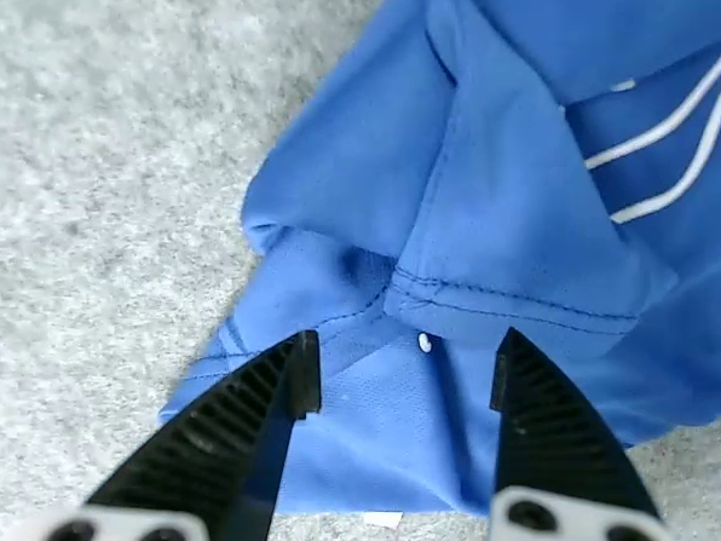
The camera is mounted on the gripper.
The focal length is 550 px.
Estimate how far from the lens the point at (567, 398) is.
10.2 centimeters
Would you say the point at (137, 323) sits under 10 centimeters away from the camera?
no
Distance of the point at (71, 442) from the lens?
19.8 centimeters
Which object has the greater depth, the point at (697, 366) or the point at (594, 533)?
the point at (697, 366)
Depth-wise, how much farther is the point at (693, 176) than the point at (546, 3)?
3.2 centimeters
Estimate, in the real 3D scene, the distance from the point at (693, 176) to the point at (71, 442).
21.9 centimeters
